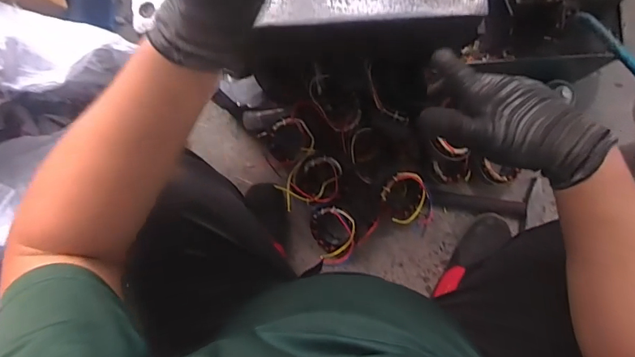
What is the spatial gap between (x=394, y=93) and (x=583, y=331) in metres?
0.546

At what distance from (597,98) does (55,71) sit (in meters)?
1.058

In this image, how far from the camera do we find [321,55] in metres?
0.873

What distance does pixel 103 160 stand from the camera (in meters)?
0.339

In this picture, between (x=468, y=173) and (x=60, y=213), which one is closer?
(x=60, y=213)

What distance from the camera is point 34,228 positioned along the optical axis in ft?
1.129

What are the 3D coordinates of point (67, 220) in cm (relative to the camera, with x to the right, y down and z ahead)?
(-21.0, 3.5, 34.4)

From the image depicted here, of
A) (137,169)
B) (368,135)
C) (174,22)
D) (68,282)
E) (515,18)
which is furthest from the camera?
(368,135)

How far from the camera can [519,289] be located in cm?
51.4

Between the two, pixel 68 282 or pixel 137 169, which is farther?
pixel 137 169

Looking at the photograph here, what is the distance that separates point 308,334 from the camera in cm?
39.6

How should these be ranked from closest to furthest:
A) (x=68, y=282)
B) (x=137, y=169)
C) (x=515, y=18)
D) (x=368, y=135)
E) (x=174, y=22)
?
(x=174, y=22), (x=68, y=282), (x=137, y=169), (x=515, y=18), (x=368, y=135)

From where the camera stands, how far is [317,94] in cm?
90.4

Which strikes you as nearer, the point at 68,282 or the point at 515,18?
the point at 68,282

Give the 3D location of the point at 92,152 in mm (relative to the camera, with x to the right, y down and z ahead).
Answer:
(-183, -21, 334)

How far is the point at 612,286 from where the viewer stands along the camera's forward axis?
367mm

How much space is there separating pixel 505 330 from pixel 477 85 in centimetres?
32.4

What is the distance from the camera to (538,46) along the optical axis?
689 mm

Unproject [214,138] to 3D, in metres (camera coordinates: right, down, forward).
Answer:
(-0.244, -0.094, 0.971)

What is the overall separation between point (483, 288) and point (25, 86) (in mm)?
668

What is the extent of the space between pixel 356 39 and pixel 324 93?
0.436 ft

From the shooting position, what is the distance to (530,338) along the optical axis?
50.1 centimetres

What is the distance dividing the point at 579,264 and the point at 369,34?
57.8 centimetres
